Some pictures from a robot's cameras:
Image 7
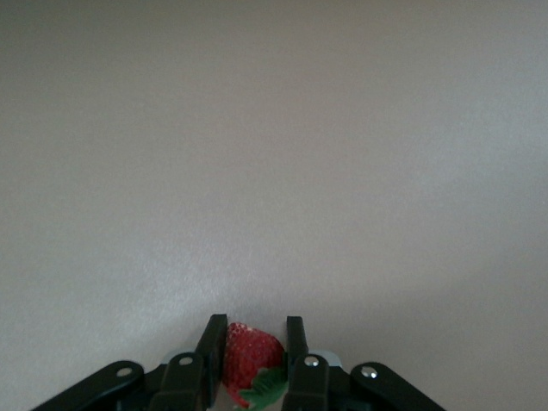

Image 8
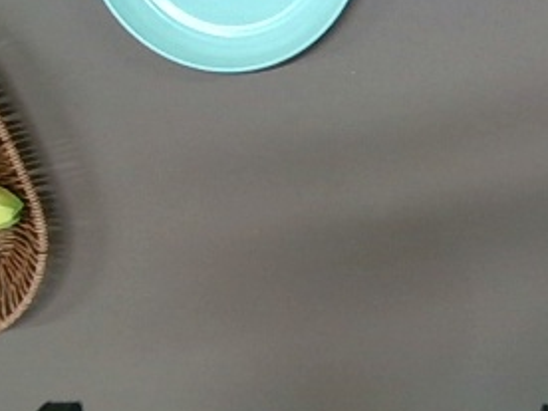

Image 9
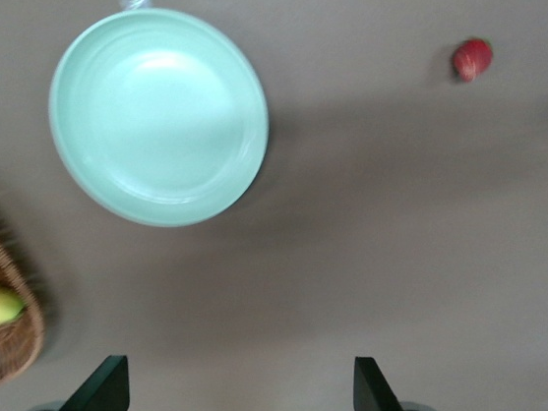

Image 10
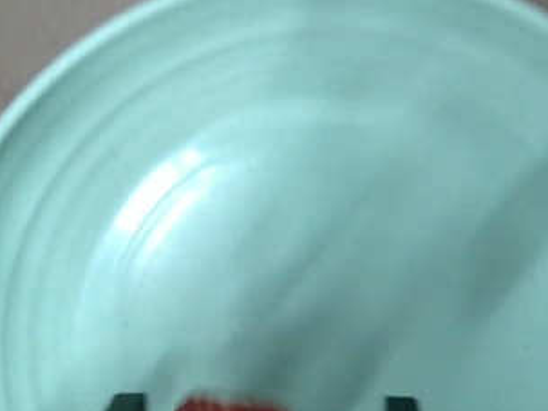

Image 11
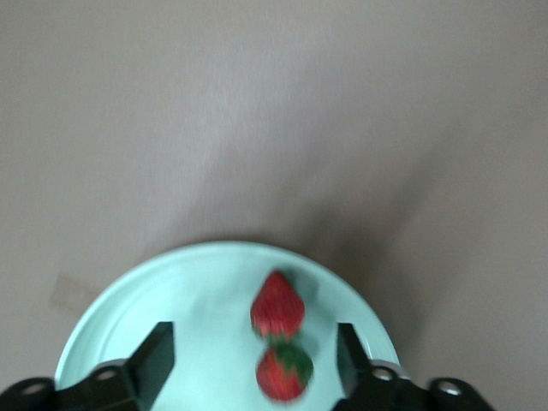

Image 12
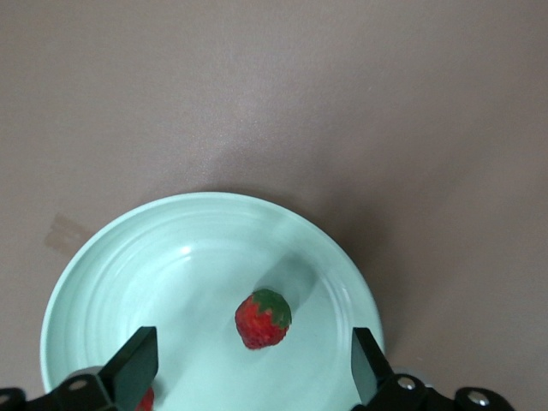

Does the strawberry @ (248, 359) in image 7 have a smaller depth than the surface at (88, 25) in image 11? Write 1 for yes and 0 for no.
1

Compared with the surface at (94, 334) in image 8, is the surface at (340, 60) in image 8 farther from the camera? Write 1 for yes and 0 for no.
0

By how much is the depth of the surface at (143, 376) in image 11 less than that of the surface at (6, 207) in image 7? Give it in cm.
4.8 centimeters.

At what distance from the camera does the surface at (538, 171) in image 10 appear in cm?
Approx. 17.6 centimeters.

